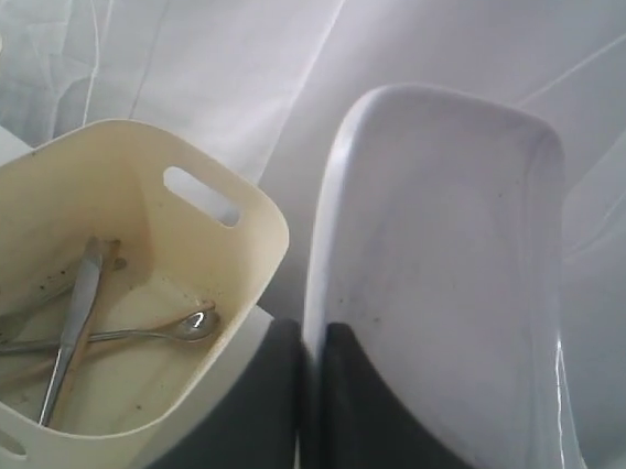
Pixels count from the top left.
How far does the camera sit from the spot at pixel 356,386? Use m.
0.090 m.

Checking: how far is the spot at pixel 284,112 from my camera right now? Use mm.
506 mm.

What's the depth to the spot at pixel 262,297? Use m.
0.619 m.

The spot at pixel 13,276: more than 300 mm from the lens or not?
Yes.

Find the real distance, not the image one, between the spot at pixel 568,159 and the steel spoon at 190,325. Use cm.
34.5 cm.

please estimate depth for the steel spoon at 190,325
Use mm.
488 mm.

